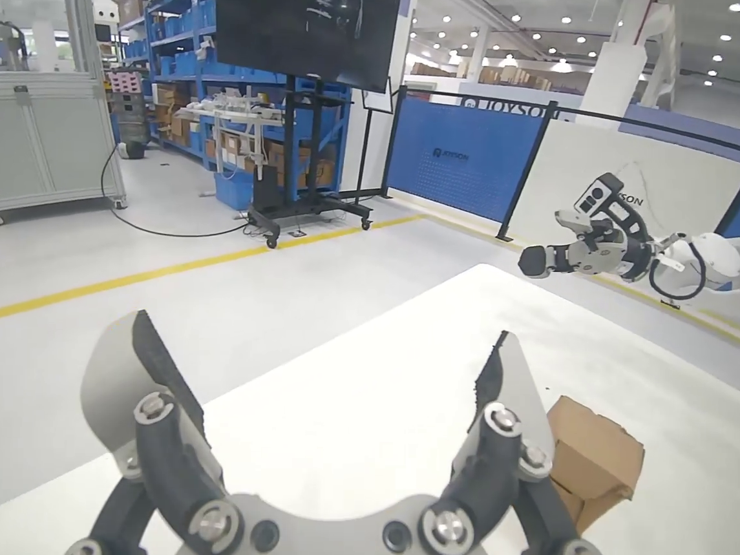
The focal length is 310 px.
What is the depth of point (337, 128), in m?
2.839
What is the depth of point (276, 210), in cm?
235.0
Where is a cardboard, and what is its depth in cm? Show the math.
Location: (596, 466)
Edges: (563, 396), (617, 502)
Apparent size = √((617 - 563)² + (502 - 396)²) = 119 px
Actual size ≈ 10.0 cm
Depth = focal length · actual size / apparent size = 310 · 10.0 / 119 = 26.1 cm
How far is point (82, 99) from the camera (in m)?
2.004
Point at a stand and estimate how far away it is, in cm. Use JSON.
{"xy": [269, 205], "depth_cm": 235.6}
